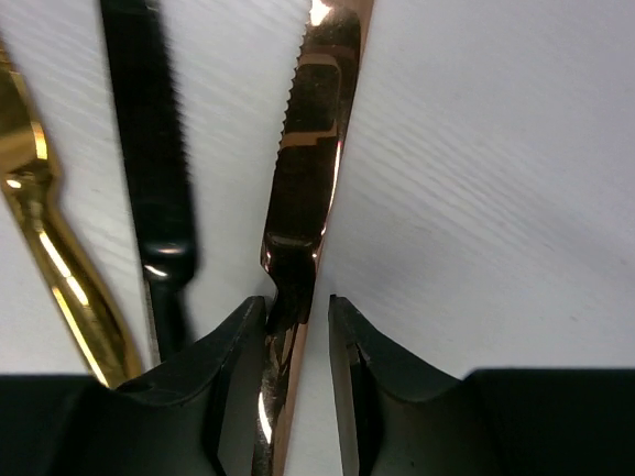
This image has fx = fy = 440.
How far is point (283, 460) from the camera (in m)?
0.167
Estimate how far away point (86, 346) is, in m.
0.145
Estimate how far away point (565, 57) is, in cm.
12.4
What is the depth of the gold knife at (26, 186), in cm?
13.0
